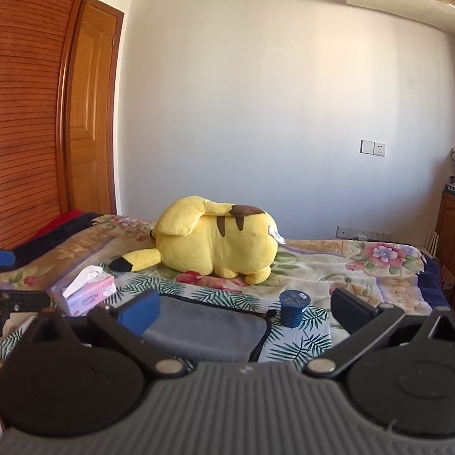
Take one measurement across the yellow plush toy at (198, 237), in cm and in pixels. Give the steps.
True size ≈ 22.0 cm
Edges: (195, 271), (202, 197)
Apparent size = √((202 - 195)² + (271 - 197)²) = 74 px
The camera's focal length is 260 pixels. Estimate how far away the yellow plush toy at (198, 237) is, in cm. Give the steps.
Depth = focal length × true size / apparent size = 260 × 22.0 / 74 = 77.3 cm
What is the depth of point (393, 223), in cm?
156.8
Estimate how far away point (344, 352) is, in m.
0.061
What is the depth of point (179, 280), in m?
0.721
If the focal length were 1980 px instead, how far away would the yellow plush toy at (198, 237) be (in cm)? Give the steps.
Depth = focal length × true size / apparent size = 1980 × 22.0 / 74 = 588.6 cm
